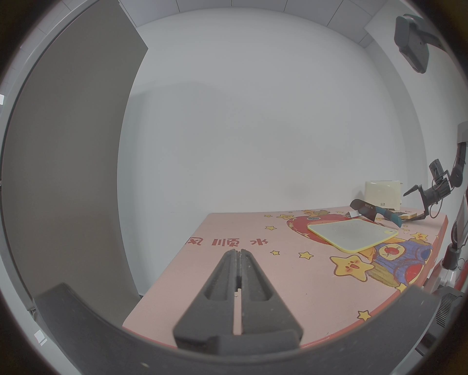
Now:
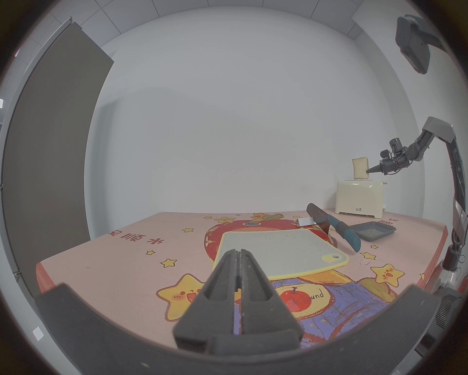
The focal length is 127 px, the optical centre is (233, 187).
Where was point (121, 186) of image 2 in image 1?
[158, 186]
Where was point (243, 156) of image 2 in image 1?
[292, 158]
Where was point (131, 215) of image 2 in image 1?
[170, 218]
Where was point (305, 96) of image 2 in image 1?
[335, 105]
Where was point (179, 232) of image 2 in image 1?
[266, 230]
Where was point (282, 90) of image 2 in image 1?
[318, 99]
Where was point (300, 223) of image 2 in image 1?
[351, 215]
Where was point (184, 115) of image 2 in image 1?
[232, 114]
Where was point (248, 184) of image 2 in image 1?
[296, 184]
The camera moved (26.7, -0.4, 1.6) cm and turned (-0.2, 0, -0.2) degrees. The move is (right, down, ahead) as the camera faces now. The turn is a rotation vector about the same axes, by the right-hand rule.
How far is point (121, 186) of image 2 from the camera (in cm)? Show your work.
In image 1: (158, 186)
Lens distortion: too large to triangulate
Estimated depth ≈ 61.0 cm
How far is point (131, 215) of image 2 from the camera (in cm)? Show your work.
In image 1: (170, 218)
Lens distortion: too large to triangulate
Estimated depth ≈ 61.3 cm
